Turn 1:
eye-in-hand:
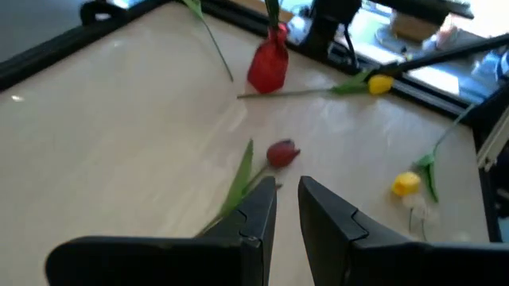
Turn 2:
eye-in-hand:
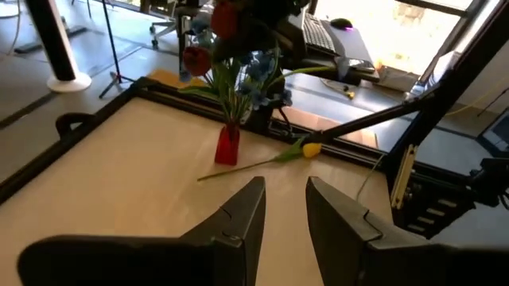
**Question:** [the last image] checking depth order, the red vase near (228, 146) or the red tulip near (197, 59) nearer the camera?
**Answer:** the red tulip

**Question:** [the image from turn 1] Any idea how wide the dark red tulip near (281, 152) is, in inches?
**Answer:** I'd say 1.9 inches.

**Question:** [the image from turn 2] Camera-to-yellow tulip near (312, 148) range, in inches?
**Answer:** About 26.4 inches from the camera.

